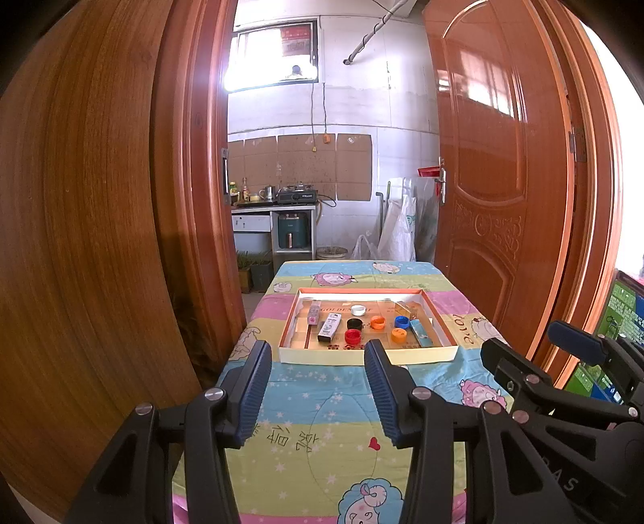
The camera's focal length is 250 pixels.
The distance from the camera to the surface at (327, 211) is 2.24 m.
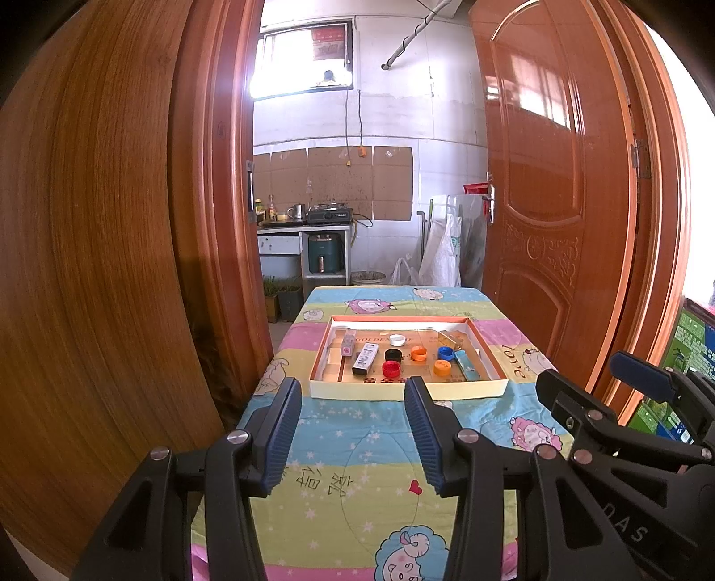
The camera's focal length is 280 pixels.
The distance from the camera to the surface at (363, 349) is 0.49 m.
